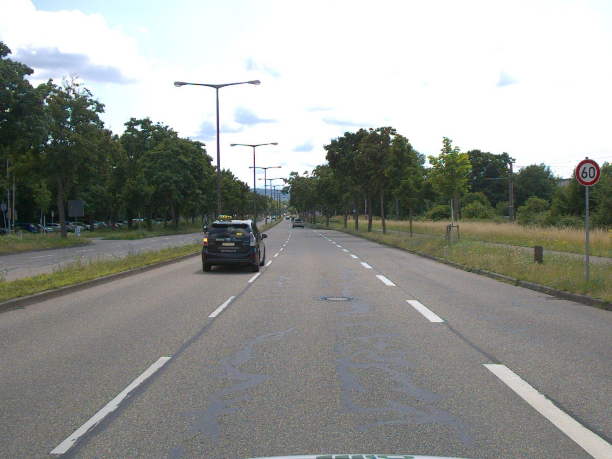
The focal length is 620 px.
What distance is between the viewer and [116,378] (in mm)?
6247

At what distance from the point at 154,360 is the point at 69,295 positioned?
6836 millimetres

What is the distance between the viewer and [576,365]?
692cm

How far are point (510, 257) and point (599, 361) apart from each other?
12.9m

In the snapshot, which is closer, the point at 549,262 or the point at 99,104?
the point at 549,262

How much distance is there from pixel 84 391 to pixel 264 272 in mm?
13077

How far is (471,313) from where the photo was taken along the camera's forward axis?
11.0m

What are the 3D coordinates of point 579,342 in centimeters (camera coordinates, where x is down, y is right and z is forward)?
(148, 377, 836)

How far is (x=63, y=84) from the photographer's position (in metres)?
47.3

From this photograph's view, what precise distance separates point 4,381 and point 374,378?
365 cm

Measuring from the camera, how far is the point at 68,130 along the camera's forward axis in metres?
47.8

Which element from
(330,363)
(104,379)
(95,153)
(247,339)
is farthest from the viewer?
(95,153)

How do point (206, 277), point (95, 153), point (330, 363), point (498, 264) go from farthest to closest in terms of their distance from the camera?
point (95, 153), point (498, 264), point (206, 277), point (330, 363)

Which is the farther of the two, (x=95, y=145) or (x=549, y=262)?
(x=95, y=145)

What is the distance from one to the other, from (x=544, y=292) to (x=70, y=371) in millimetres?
11540

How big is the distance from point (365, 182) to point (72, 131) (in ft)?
95.2

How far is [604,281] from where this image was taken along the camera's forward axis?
44.6 feet

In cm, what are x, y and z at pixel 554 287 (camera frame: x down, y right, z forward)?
(132, 592, 1450)

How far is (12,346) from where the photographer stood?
25.7 feet

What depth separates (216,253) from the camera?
1813 centimetres

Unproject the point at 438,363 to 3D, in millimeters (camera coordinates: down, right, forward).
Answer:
(1438, 1490, 6885)

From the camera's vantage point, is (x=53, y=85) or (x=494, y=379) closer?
(x=494, y=379)

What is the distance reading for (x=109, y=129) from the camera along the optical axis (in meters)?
49.5
